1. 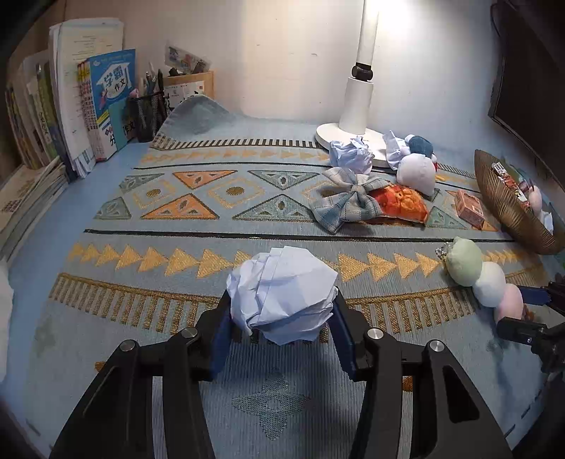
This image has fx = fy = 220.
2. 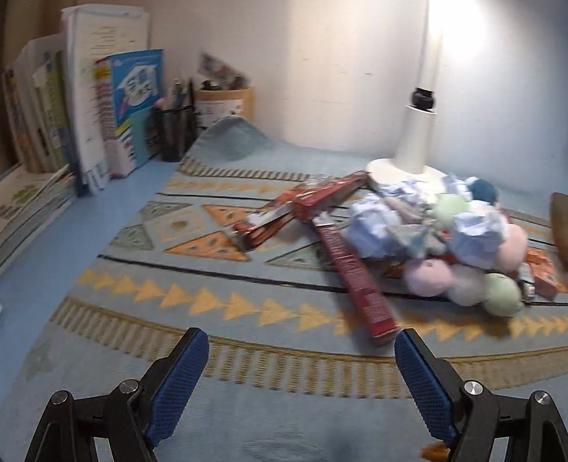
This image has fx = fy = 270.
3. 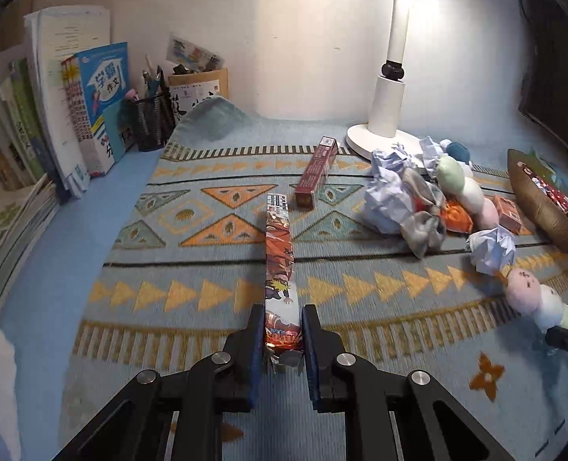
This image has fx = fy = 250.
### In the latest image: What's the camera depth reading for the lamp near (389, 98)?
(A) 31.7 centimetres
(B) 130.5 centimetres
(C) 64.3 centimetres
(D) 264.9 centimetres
A

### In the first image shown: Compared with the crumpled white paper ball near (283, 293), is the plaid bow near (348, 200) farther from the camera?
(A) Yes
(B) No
A

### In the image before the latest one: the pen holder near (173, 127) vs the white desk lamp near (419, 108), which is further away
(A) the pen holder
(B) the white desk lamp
A

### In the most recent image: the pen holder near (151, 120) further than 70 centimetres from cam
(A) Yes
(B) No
B

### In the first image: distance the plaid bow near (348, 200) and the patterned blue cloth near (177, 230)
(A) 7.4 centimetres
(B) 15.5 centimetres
B

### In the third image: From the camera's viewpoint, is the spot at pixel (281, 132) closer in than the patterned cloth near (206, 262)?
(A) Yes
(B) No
B

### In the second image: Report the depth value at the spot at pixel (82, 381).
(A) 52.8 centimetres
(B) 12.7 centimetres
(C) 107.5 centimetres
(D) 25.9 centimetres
B

